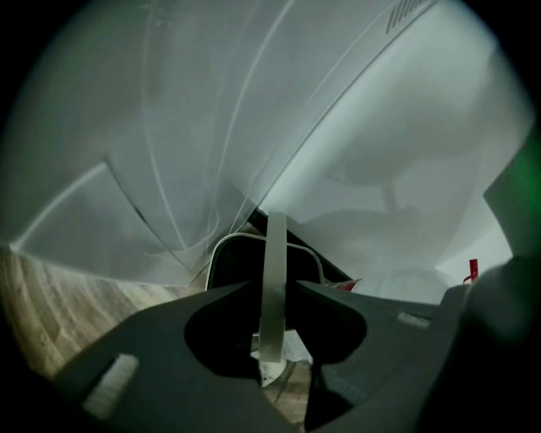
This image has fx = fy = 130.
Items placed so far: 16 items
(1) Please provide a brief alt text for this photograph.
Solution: A wrist-mounted camera view shows dark gripper fingers in front of large pale surfaces, with a dark container below.
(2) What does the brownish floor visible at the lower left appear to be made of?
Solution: The floor appears to be made of wood or a wood-effect material.
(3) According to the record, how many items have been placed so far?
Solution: 16 items
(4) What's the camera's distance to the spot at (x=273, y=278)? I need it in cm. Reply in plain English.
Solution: Roughly 9.5cm from the viewpoint.
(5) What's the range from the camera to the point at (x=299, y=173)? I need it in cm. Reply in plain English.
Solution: 26.5cm or so.
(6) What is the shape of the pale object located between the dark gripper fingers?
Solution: Long, narrow and straight
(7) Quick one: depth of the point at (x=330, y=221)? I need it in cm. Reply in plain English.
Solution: The camera is 31.3cm from the point at (x=330, y=221).
